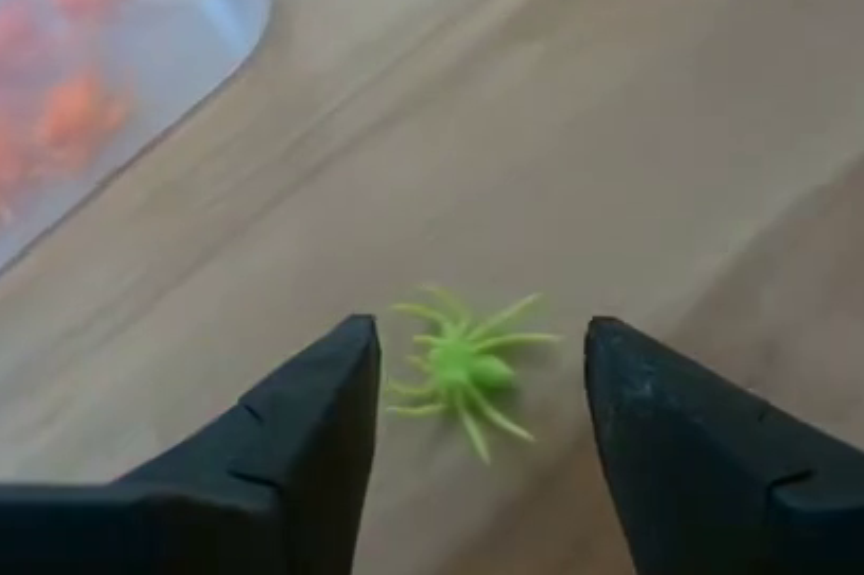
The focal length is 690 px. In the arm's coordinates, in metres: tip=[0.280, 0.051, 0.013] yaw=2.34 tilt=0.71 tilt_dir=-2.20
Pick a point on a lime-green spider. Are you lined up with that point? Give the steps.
Lime-green spider: pixel (468, 372)
Going straight down, the gripper lands at: (499, 375)
Offset right in the image ≈ -0.005 m
Offset up in the image ≈ 0.001 m
Image right, in the arm's axes = (cos(yaw), sin(yaw)) = (cos(2.34), sin(2.34)) = (-0.696, 0.718)
Image up, in the arm's axes = (-sin(yaw), cos(yaw)) = (-0.718, -0.696)
Move = offset right × image right + offset up × image up = -0.005 × (-0.696, 0.718) + 0.001 × (-0.718, -0.696) = (0.003, -0.004) m
Goal = tip + move = (0.280, 0.051) + (0.003, -0.004) = (0.283, 0.047) m
Length of the move = √(0.003² + (-0.004)²) = 0.005 m
Lined up (within 0.02 m)? 0.005 < 0.02, so yes
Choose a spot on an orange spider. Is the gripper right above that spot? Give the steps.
Orange spider: pixel (85, 113)
Going straight down, the gripper lands at: (499, 375)
Offset right in the image ≈ -0.097 m
Offset up in the image ≈ 0.064 m
Image right, in the arm's axes = (cos(yaw), sin(yaw)) = (cos(2.34), sin(2.34)) = (-0.696, 0.718)
Image up, in the arm's axes = (-sin(yaw), cos(yaw)) = (-0.718, -0.696)
Move = offset right × image right + offset up × image up = -0.097 × (-0.696, 0.718) + 0.064 × (-0.718, -0.696) = (0.022, -0.114) m
Goal = tip + move = (0.280, 0.051) + (0.022, -0.114) = (0.302, -0.063) m
Length of the move = √(0.022² + (-0.114)²) = 0.116 m
Lined up (within 0.02 m)? 0.116 ≥ 0.02, so no
